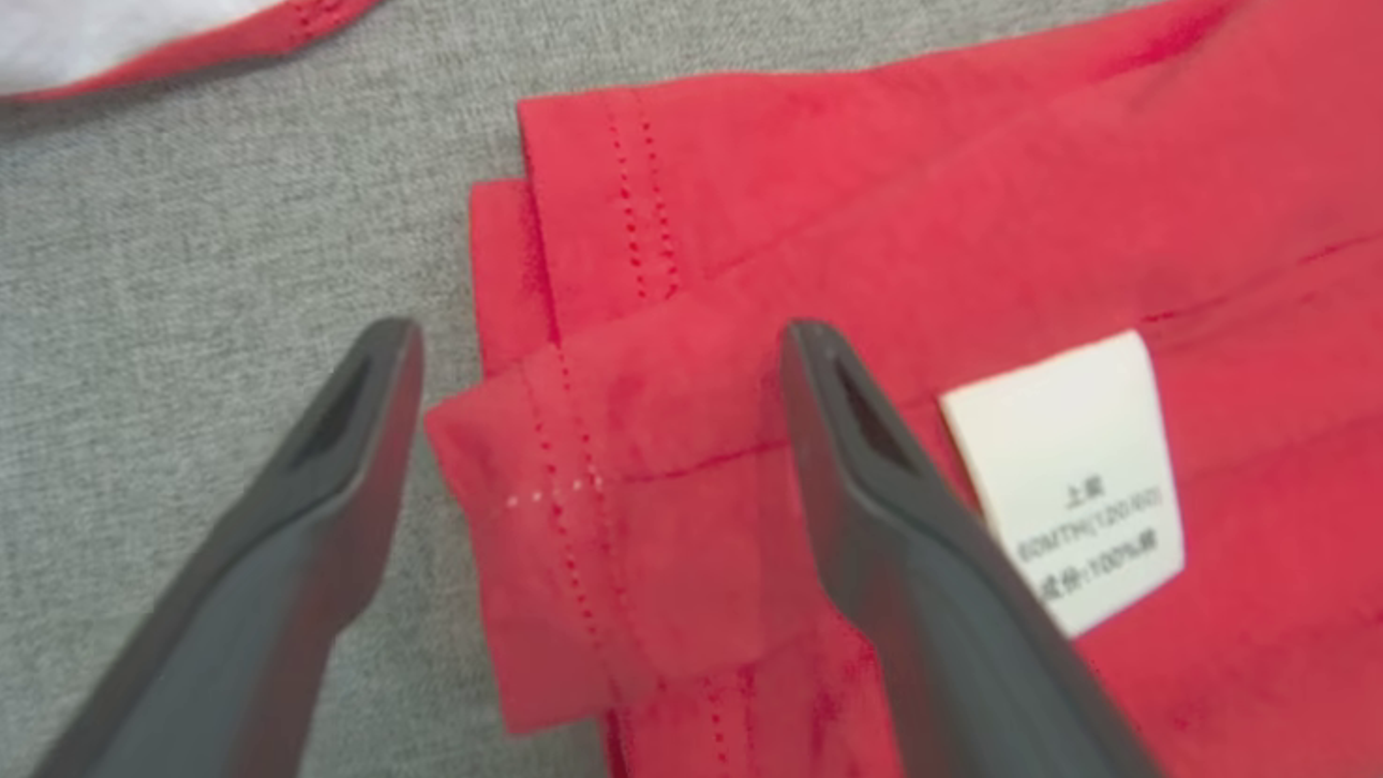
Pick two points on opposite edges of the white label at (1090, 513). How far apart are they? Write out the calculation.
True span ≈ 3.2 cm
Endpoints: (1038, 362), (1123, 609)
Span in the image = √((1123 - 1038)² + (609 - 362)²) = 261 px
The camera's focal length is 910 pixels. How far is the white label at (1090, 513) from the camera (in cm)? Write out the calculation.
Distance from the camera = focal length · true span / span in the image = 910 · 3.2 / 261 = 11.2 cm
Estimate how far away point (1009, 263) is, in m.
0.114
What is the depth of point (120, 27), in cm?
13.0
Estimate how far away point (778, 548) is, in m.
0.110
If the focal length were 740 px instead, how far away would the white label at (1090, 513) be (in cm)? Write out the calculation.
Distance from the camera = focal length · true span / span in the image = 740 · 3.2 / 261 = 9.1 cm
